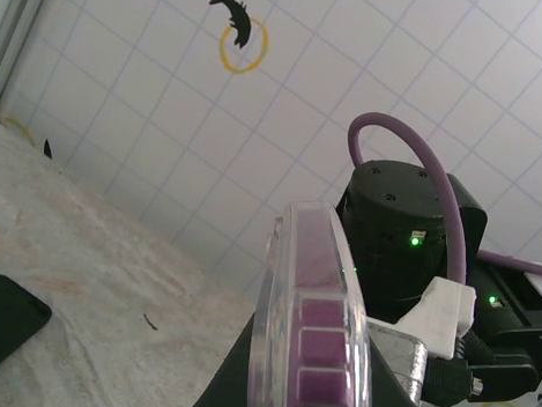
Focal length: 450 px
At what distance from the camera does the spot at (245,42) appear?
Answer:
63.1 cm
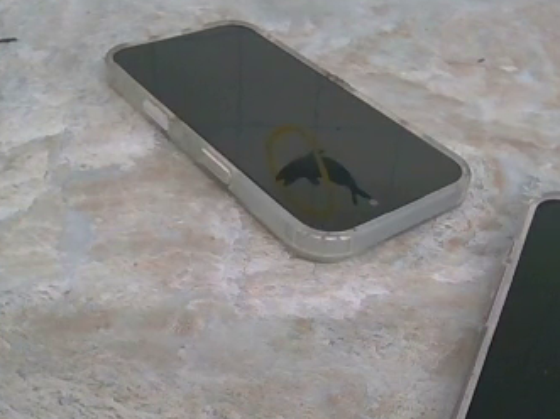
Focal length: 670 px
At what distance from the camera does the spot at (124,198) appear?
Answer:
22.8 cm
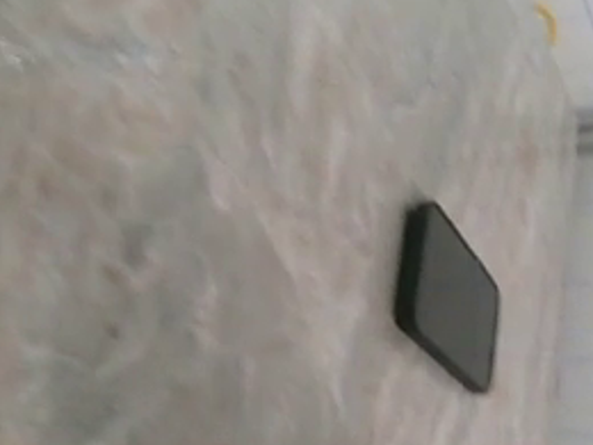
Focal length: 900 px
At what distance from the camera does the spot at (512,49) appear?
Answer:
66.7 cm
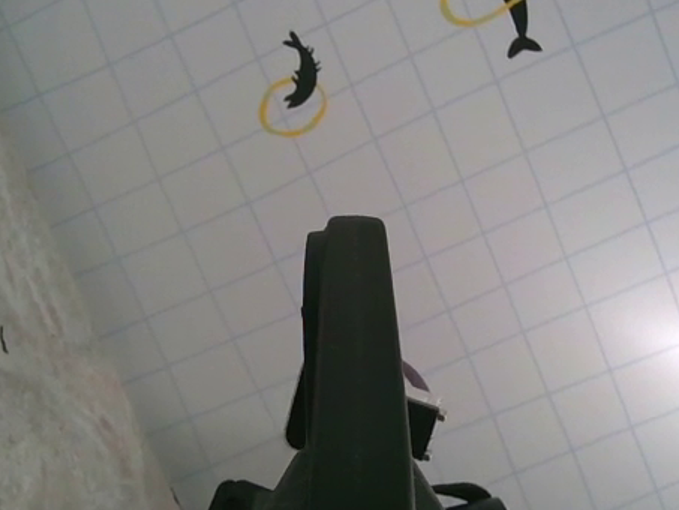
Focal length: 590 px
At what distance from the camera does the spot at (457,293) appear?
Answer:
69.3 cm
